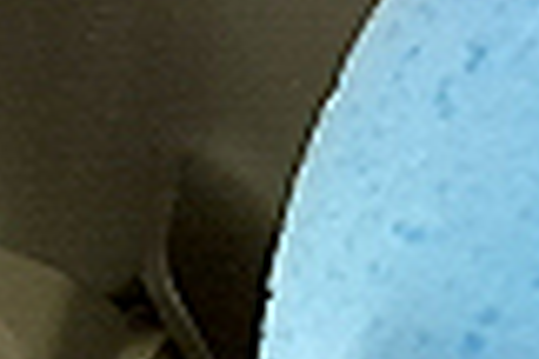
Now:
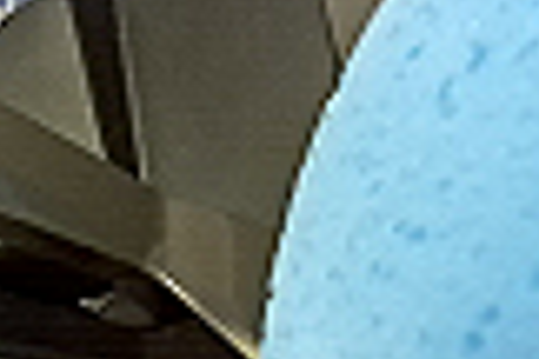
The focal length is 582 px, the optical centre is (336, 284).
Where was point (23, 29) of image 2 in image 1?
out of view
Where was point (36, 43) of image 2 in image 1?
out of view
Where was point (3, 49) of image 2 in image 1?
out of view
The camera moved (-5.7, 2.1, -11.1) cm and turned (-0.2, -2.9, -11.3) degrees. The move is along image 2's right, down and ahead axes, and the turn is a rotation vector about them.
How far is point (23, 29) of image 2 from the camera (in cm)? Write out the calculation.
Same point in image 1: out of view, so can't triangulate
Depth by eye ~ 45.0 cm
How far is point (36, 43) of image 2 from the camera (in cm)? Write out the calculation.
Same point in image 1: out of view, so can't triangulate
Depth by eye ~ 44.6 cm
